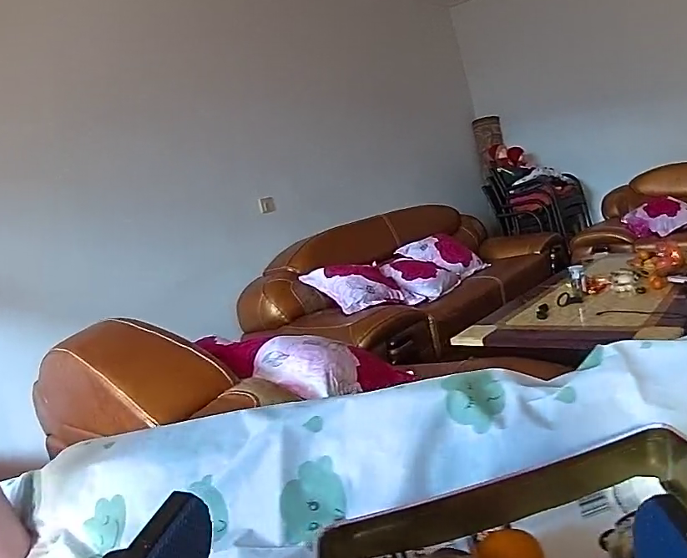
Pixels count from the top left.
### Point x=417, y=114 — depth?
About 4.03 meters.

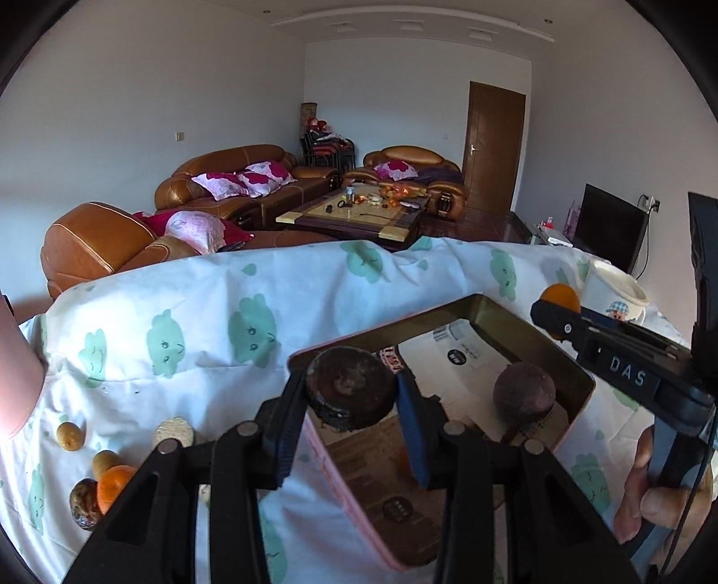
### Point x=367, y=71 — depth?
About 3.06 meters.

